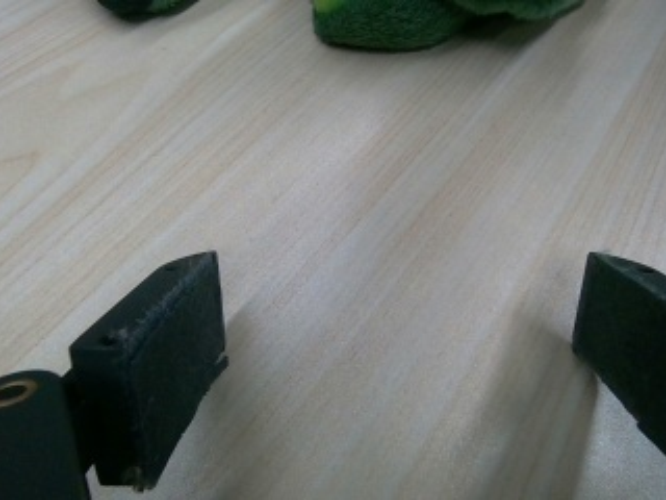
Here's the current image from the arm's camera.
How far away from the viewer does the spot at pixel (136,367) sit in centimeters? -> 5.9 centimeters
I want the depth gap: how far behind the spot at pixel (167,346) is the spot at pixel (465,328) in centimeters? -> 3.6 centimeters
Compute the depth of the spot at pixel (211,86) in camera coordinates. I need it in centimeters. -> 14.5 centimeters
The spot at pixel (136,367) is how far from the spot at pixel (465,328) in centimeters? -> 7.2 centimeters
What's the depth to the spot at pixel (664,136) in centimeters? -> 12.7 centimeters
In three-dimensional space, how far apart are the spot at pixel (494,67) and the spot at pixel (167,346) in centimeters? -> 13.0 centimeters
